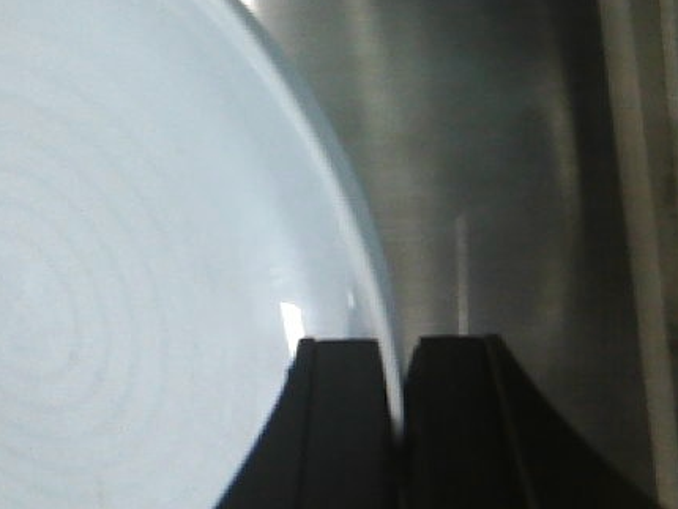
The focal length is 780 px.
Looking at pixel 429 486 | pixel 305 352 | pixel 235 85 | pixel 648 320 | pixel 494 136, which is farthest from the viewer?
pixel 648 320

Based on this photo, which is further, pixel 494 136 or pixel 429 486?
pixel 494 136

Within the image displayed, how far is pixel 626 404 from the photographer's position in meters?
0.219

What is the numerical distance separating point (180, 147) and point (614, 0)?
0.116 metres

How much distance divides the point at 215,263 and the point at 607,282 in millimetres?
109

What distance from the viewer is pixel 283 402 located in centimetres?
10.4

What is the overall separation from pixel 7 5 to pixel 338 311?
0.303ft

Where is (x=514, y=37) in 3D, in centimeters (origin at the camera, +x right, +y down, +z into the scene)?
(4.5, -5.5, 19.1)

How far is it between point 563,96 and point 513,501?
0.430ft

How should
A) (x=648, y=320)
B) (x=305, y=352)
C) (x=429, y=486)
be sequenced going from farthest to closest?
(x=648, y=320) > (x=305, y=352) > (x=429, y=486)

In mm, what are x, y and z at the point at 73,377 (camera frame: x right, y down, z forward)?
(-59, 27, 183)

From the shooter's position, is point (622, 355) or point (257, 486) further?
point (622, 355)

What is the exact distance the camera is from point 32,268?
0.178 meters

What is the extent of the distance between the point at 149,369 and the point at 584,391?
0.114 meters

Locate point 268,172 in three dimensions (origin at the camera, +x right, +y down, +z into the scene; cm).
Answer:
(-1.3, -1.6, 14.8)

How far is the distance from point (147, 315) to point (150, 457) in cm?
3.3

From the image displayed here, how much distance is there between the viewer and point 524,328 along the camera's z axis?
0.207m

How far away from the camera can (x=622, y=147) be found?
0.191m

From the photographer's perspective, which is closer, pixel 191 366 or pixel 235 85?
pixel 235 85

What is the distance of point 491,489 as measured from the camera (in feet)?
0.282

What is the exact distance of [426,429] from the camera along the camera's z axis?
0.096m

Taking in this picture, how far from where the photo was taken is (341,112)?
0.701ft

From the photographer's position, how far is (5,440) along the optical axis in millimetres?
193
